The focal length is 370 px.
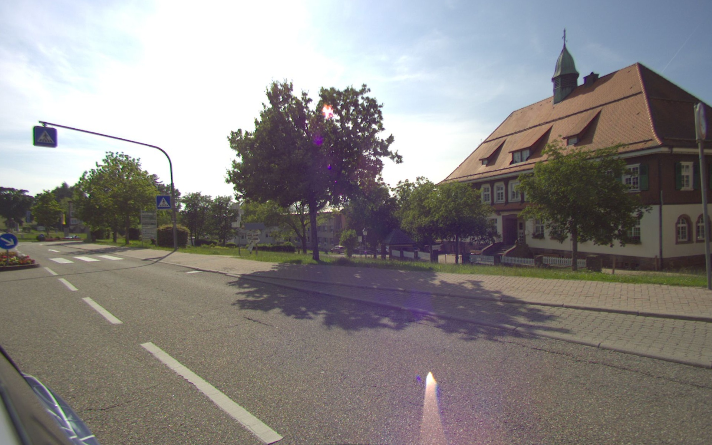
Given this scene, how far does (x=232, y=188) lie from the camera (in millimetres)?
14138

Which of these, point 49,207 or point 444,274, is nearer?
point 444,274

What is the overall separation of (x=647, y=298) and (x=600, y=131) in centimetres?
2980

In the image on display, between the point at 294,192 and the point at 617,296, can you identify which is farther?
the point at 294,192

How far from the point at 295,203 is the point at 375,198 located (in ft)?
10.2

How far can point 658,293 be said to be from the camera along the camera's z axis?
647cm

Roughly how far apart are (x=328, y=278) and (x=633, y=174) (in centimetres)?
2659

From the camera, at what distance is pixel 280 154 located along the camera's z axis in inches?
496

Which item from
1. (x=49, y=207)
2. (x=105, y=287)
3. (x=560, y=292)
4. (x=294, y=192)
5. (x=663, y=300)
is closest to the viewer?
(x=663, y=300)

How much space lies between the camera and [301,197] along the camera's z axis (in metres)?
13.9

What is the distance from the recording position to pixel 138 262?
16.7 m

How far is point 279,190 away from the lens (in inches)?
545

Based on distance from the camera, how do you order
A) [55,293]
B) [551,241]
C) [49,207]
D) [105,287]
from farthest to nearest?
1. [49,207]
2. [551,241]
3. [105,287]
4. [55,293]

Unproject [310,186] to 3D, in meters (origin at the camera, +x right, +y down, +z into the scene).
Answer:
(-1.23, -1.05, 11.54)

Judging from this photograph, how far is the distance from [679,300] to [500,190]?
35593 millimetres

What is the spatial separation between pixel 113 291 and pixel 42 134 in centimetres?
1218

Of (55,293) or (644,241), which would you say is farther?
(644,241)

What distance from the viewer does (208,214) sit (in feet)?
180

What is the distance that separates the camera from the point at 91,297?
315 inches

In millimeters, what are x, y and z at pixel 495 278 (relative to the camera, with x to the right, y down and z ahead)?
(3384, 1293, 8649)

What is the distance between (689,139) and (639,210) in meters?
8.68

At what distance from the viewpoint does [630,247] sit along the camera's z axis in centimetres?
2654

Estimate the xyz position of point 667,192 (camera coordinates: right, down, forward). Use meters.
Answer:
(21.27, -1.88, 24.79)
